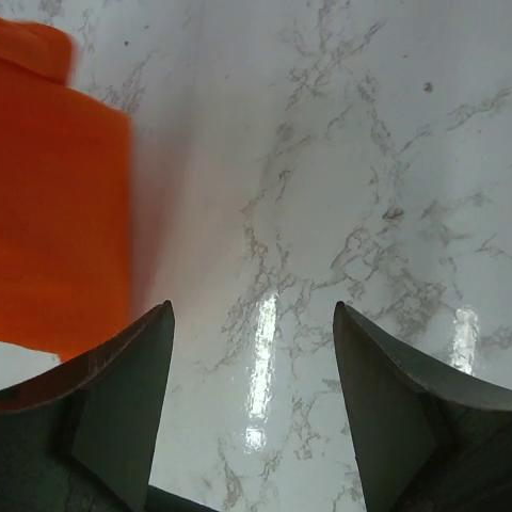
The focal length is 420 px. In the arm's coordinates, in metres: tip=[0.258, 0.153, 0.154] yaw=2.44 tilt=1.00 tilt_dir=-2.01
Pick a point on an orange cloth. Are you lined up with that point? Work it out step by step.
Orange cloth: pixel (22, 157)
Where the gripper would land if it went straight down: (334, 303)
Offset right in the picture ≈ -0.173 m
Offset up in the picture ≈ 0.093 m
Picture right, in the arm's axes = (cos(yaw), sin(yaw)) = (cos(2.44), sin(2.44)) = (-0.764, 0.645)
Picture up, in the arm's axes = (-sin(yaw), cos(yaw)) = (-0.645, -0.764)
Move = offset right × picture right + offset up × picture up = -0.173 × (-0.764, 0.645) + 0.093 × (-0.645, -0.764) = (0.072, -0.183) m
Target = tip + move = (0.258, 0.153) + (0.072, -0.183) = (0.330, -0.030) m
Length of the move = √(0.072² + (-0.183)²) = 0.197 m
Lined up (within 0.02 m)? 0.197 ≥ 0.02, so no
